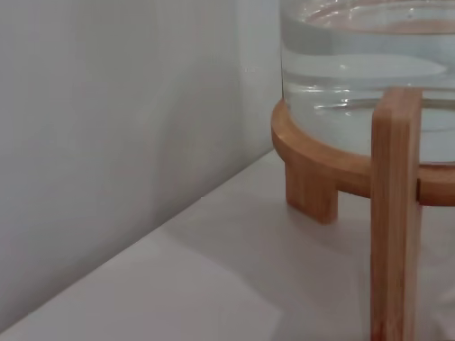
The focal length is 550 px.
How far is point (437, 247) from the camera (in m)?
0.344
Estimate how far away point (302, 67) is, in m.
0.266
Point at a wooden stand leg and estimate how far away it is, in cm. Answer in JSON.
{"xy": [311, 192], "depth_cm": 37.1}
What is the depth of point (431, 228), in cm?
36.3
